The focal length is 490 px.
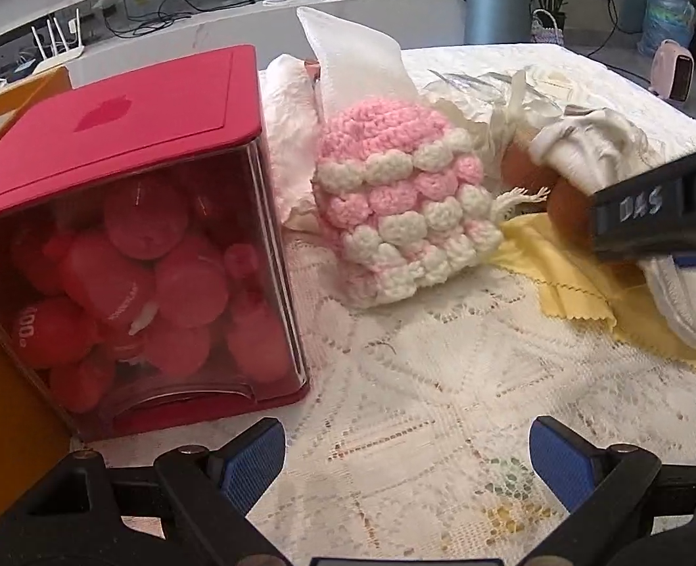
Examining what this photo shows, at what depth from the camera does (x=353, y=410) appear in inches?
7.73

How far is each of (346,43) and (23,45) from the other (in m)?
1.856

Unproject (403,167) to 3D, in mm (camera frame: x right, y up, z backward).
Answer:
(24, 51, -214)

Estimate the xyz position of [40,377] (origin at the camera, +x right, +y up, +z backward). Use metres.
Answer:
(-0.125, -0.035, -0.167)

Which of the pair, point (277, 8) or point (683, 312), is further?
point (277, 8)

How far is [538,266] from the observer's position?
9.56 inches

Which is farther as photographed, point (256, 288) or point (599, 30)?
point (599, 30)

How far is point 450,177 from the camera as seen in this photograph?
0.223 m

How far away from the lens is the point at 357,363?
0.213 metres

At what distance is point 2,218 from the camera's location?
0.127 m

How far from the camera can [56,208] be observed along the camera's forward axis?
0.130 m

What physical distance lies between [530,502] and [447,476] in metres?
0.032

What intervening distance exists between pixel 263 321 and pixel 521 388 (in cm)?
10.9

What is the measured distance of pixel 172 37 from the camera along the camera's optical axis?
1.416 meters

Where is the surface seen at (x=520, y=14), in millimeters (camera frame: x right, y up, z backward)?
(560, 932, -1433)

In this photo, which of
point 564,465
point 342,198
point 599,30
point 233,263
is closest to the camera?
point 564,465

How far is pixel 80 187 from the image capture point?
0.122 metres

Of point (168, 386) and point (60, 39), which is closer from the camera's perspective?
point (168, 386)

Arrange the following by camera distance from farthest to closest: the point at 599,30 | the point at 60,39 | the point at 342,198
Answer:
1. the point at 599,30
2. the point at 60,39
3. the point at 342,198

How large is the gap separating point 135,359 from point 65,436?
5.8 centimetres

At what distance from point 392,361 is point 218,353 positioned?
2.96 inches

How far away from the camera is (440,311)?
0.755 ft

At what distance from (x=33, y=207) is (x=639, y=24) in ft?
9.233
